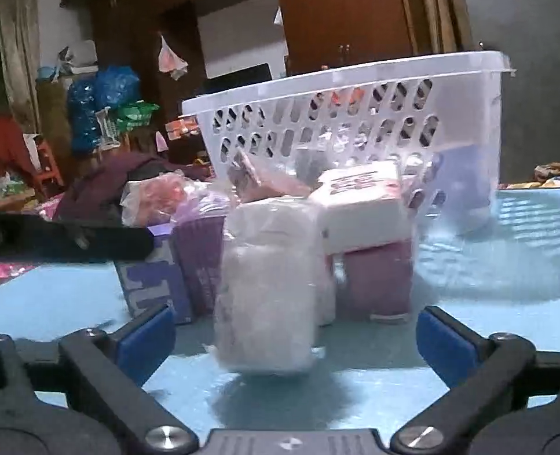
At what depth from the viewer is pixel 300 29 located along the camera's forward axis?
2472 mm

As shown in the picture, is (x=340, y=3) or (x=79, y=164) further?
(x=79, y=164)

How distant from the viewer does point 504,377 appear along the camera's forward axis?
7.1cm

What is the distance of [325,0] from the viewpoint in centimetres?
232.9

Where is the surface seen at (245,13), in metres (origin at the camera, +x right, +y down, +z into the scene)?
(-0.284, -1.686, 3.122)

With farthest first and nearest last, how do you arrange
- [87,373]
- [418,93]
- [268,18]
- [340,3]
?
[268,18] > [340,3] > [418,93] > [87,373]

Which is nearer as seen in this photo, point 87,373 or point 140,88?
point 87,373

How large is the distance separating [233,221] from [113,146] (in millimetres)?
3245

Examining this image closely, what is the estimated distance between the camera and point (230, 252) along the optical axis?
0.17m

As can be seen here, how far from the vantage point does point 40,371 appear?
0.259ft

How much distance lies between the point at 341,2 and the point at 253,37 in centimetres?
107.4

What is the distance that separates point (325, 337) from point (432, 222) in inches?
5.55

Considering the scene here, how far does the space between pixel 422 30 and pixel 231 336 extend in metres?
2.58

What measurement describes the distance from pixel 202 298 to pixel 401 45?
7.657 feet

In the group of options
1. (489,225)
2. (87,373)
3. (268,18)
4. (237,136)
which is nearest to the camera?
(87,373)

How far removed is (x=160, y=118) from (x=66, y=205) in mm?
2139

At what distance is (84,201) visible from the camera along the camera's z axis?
124.6 centimetres

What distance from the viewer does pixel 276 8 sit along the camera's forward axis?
298.9 cm

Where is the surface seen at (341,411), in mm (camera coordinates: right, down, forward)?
(23, 72, 156)

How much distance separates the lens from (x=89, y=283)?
0.35 m

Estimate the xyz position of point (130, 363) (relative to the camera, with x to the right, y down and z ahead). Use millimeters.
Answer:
(-37, 34, 99)

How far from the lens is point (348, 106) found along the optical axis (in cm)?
29.8
